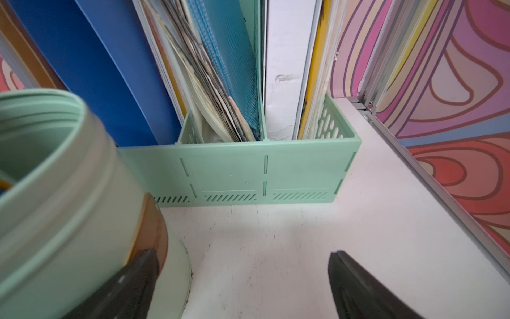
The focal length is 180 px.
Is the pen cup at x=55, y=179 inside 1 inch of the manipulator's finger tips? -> No.
